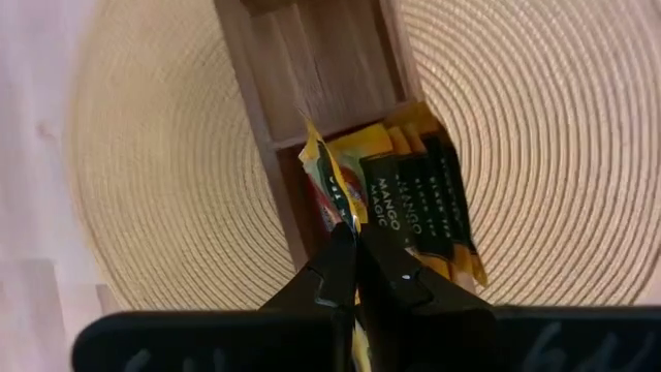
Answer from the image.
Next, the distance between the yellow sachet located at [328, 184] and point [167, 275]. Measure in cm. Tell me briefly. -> Roughly 16.4 centimeters.
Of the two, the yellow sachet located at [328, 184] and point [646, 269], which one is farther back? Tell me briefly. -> Point [646, 269].
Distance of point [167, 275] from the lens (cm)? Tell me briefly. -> That's 22.3 centimeters.
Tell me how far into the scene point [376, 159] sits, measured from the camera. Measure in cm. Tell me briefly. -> Roughly 13.2 centimeters from the viewpoint.
